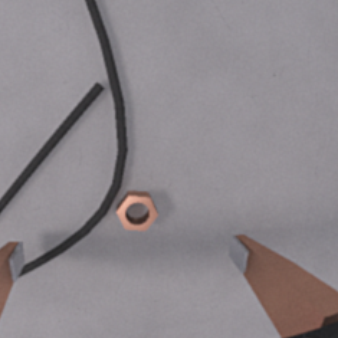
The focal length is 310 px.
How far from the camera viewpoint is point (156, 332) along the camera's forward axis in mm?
166

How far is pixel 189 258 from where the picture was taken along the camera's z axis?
0.156m

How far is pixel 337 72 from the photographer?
5.68 inches

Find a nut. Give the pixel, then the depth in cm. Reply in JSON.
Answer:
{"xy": [137, 220], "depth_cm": 14.3}

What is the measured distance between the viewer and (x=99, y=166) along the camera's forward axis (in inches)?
5.44

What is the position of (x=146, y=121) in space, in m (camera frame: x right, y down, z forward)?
(-0.010, -0.021, 0.136)

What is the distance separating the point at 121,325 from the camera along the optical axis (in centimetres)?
16.2

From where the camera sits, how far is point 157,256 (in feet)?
0.503

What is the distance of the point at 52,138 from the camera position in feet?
0.420

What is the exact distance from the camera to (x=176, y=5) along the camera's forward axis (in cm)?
12.6
